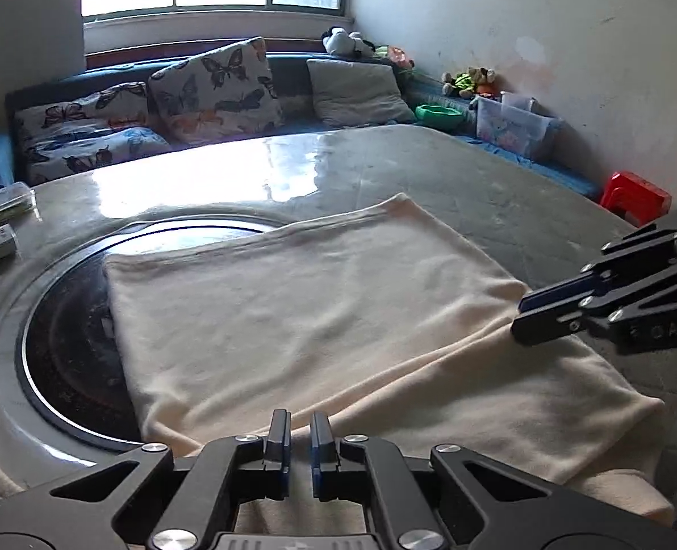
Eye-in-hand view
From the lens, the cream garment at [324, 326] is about 26 cm away.
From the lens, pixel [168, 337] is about 24 cm away.
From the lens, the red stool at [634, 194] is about 149 cm away.
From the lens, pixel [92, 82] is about 152 cm away.
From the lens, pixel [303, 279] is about 30 cm away.
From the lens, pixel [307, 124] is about 209 cm away.
